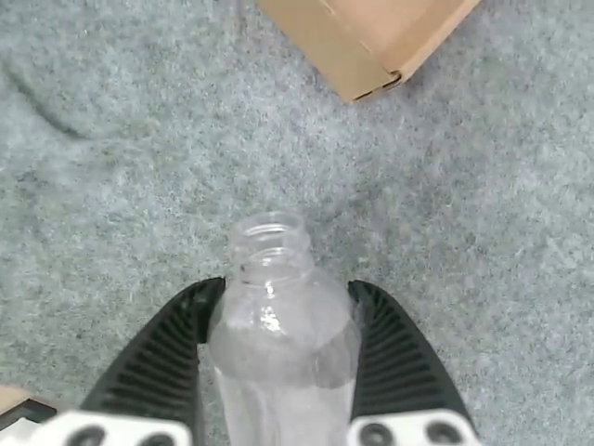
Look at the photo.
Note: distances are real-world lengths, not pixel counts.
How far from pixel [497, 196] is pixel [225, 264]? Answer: about 6.2 in
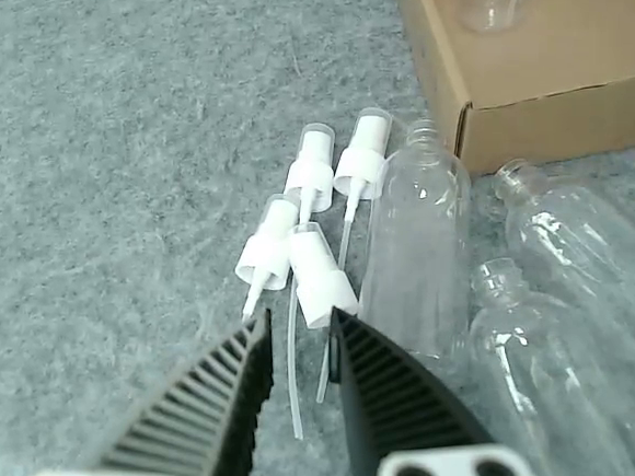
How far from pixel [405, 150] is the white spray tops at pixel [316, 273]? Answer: about 3.2 in
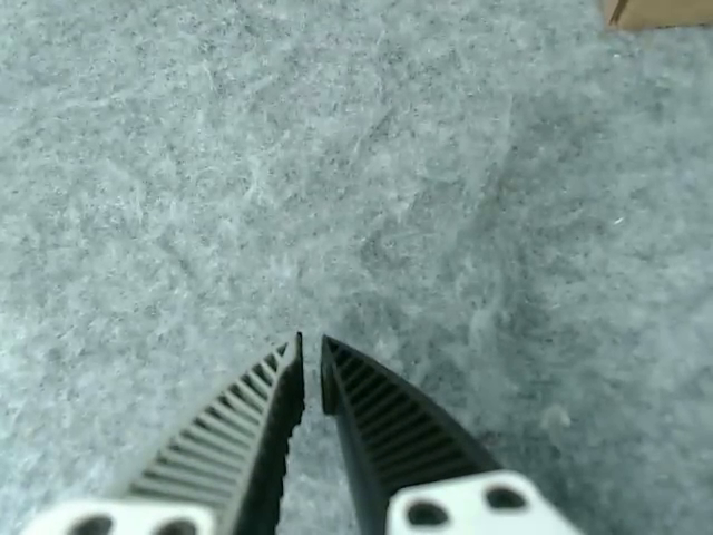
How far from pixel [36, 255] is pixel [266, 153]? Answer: about 3.7 in
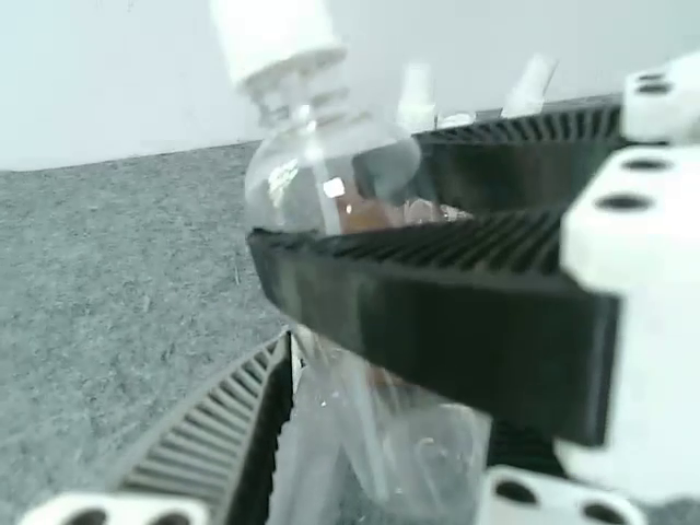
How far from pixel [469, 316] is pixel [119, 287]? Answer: about 13.1 in
